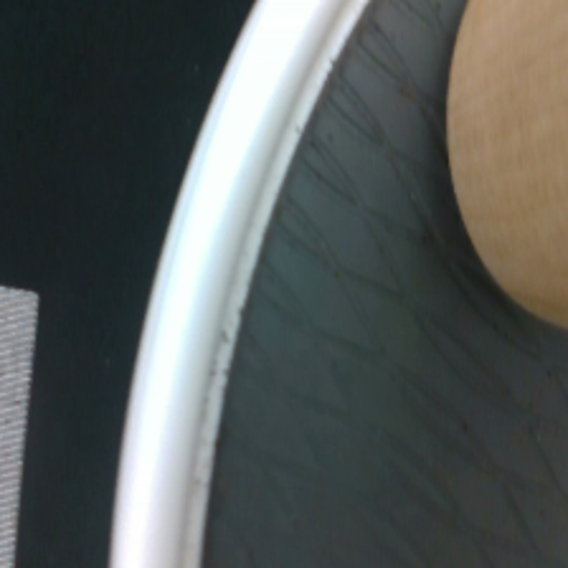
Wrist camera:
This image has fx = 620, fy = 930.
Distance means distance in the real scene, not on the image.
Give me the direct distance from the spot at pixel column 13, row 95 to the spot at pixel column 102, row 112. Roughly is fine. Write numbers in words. four centimetres
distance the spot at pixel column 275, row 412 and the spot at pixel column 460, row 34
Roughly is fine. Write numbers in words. six centimetres
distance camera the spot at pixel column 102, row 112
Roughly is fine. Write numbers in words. thirty centimetres
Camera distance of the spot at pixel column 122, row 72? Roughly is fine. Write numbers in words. thirty centimetres
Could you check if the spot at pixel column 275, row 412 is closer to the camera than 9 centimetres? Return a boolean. false
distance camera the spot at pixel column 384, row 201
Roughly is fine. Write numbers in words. thirteen centimetres
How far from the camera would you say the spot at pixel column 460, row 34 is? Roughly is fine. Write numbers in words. twelve centimetres
